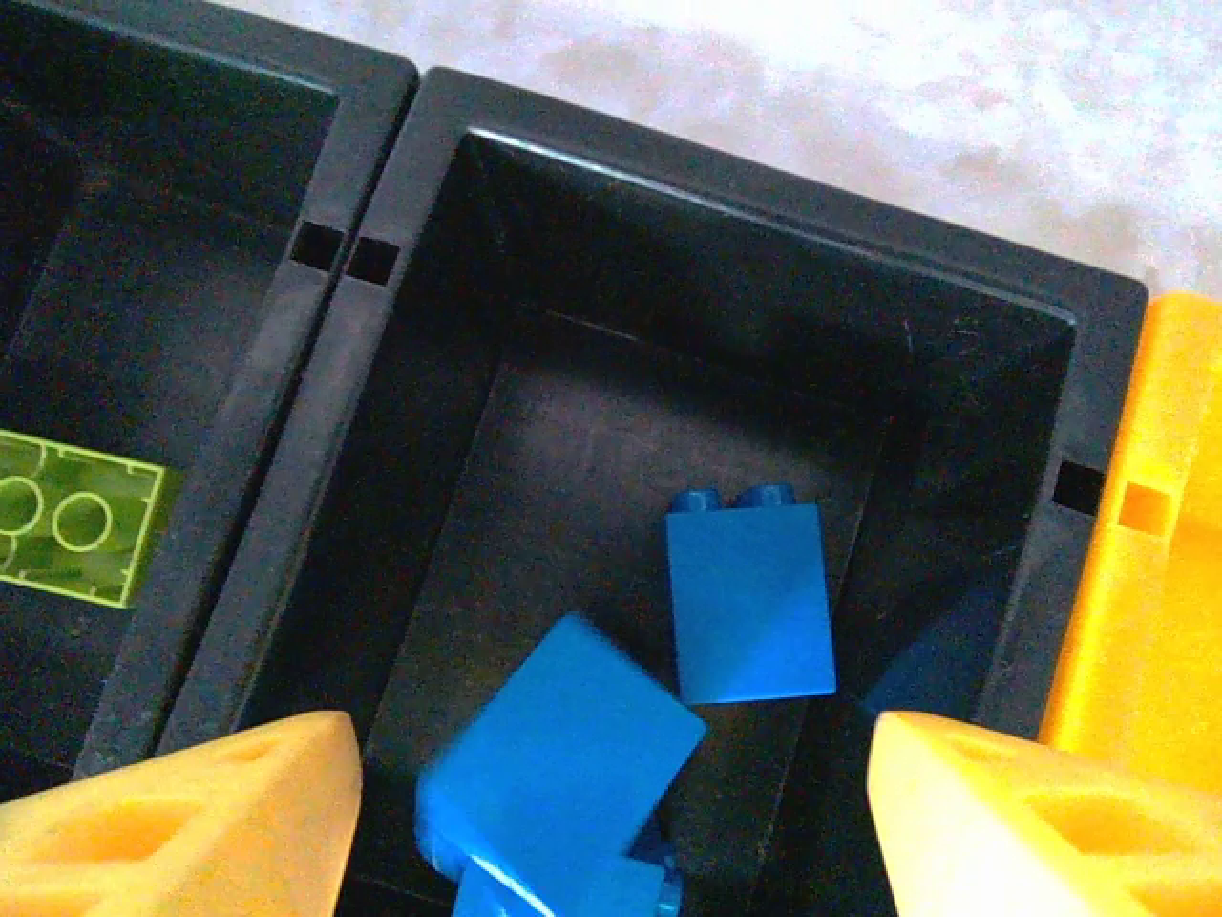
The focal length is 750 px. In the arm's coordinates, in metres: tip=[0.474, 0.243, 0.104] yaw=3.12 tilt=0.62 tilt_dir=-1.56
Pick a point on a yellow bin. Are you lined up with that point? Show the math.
Yellow bin: pixel (1156, 574)
Where the gripper would land if it went straight down: (619, 709)
Offset right in the image ≈ 0.080 m
Offset up in the image ≈ 0.022 m
Image right, in the arm's axes = (cos(yaw), sin(yaw)) = (cos(3.12), sin(3.12)) = (-1.000, 0.022)
Image up, in the arm's axes = (-sin(yaw), cos(yaw)) = (-0.022, -1.000)
Move = offset right · image right + offset up · image up = 0.080 · (-1.000, 0.022) + 0.022 · (-0.022, -1.000) = (-0.080, -0.020) m
New position = tip + move = (0.474, 0.243) + (-0.080, -0.020) = (0.394, 0.223) m
Distance to move = √((-0.080)² + (-0.020)²) = 0.082 m
Lined up (within 0.02 m)? 0.082 ≥ 0.02, so no
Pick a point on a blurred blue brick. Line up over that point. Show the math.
Blurred blue brick: pixel (554, 755)
Where the gripper would land if it went straight down: (619, 709)
Offset right in the image ≈ -0.011 m
Offset up in the image ≈ -0.007 m
Image right, in the arm's axes = (cos(yaw), sin(yaw)) = (cos(3.12), sin(3.12)) = (-1.000, 0.022)
Image up, in the arm's axes = (-sin(yaw), cos(yaw)) = (-0.022, -1.000)
Move = offset right · image right + offset up · image up = -0.011 · (-1.000, 0.022) + (-0.007) · (-0.022, -1.000) = (0.011, 0.007) m
New position = tip + move = (0.474, 0.243) + (0.011, 0.007) = (0.485, 0.250) m
Distance to move = √(0.011² + 0.007²) = 0.013 m
Lined up already (within 0.02 m)? 0.013 < 0.02, so yes
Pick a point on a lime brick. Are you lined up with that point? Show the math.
Lime brick: pixel (67, 516)
Where the gripper would land if it went straight down: (619, 709)
Offset right in the image ≈ -0.123 m
Offset up in the image ≈ 0.036 m
Image right, in the arm's axes = (cos(yaw), sin(yaw)) = (cos(3.12), sin(3.12)) = (-1.000, 0.022)
Image up, in the arm's axes = (-sin(yaw), cos(yaw)) = (-0.022, -1.000)
Move = offset right · image right + offset up · image up = -0.123 · (-1.000, 0.022) + 0.036 · (-0.022, -1.000) = (0.122, -0.039) m
New position = tip + move = (0.474, 0.243) + (0.122, -0.039) = (0.596, 0.204) m
Distance to move = √(0.122² + (-0.039)²) = 0.128 m
Lined up (within 0.02 m)? 0.128 ≥ 0.02, so no
